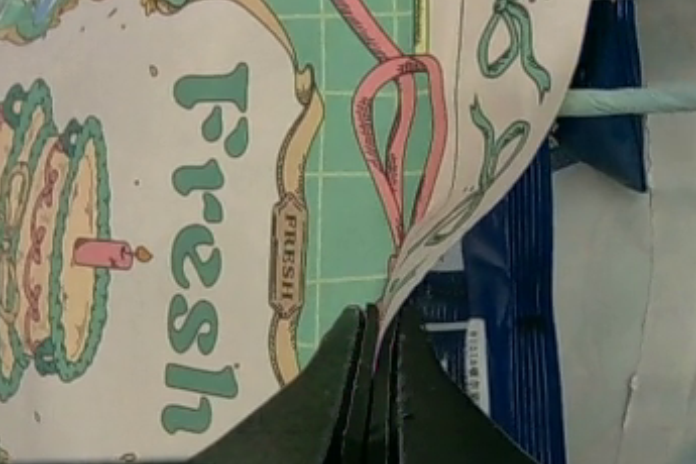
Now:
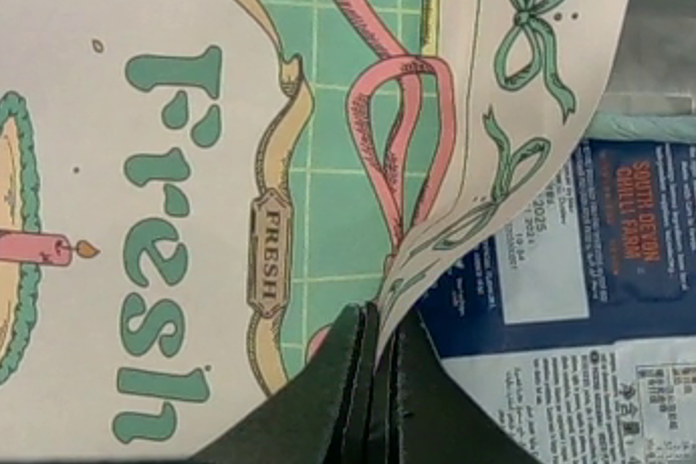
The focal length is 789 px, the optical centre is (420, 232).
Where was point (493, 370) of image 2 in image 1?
hidden
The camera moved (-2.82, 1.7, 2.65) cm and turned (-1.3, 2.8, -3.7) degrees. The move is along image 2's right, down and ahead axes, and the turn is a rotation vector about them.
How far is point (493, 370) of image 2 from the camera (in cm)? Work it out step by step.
In image 1: hidden, so can't triangulate
Depth by eye ≈ 22.8 cm
